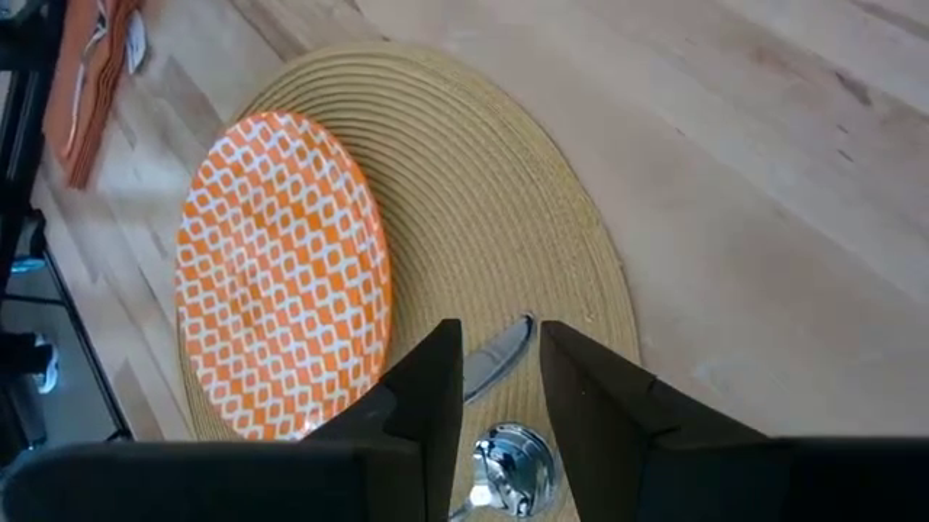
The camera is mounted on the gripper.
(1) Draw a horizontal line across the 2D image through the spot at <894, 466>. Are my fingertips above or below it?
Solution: Above.
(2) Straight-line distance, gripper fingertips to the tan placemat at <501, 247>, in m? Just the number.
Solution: 0.122
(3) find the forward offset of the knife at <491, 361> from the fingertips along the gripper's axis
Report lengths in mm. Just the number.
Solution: 105
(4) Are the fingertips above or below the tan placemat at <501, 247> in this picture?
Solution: Below.
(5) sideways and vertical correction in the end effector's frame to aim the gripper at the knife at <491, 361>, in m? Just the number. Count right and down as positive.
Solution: 0.003, 0.071
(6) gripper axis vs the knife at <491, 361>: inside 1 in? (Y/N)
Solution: N.
